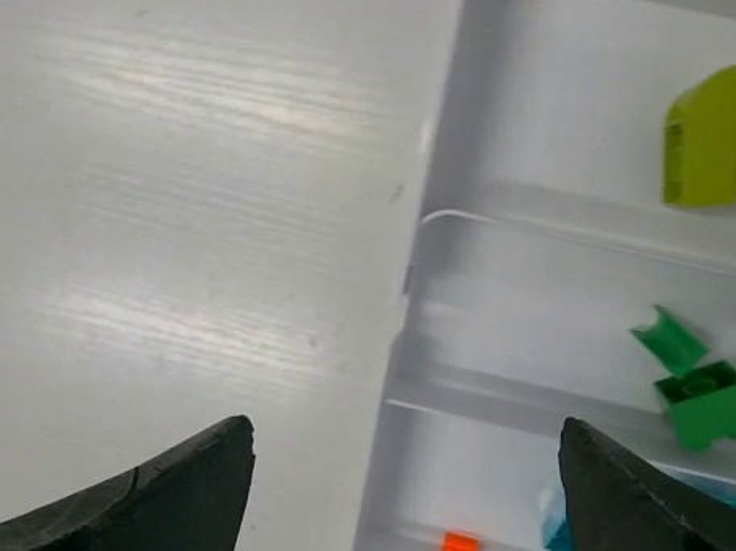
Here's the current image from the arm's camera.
Cutting the photo along a vertical line between the small orange lego near (457, 550) and the small green lego near (707, 133), which half, right or left, would the small green lego near (707, 133) end up in?
1) left
2) right
Answer: 2
To line up the gripper with the small green lego near (707, 133), which way, left or right, should the small green lego near (707, 133) be moved in the camera's view?
1) right
2) left
Answer: 2
Would shoving the white tray near (548, 250) leftward bring it closer to the middle of the picture?
1) no
2) yes
Answer: 2
Which way must the camera pan, right or left, for the white tray near (548, 250) to leave the frame without ever passing the middle?
1) right
2) left
Answer: 2
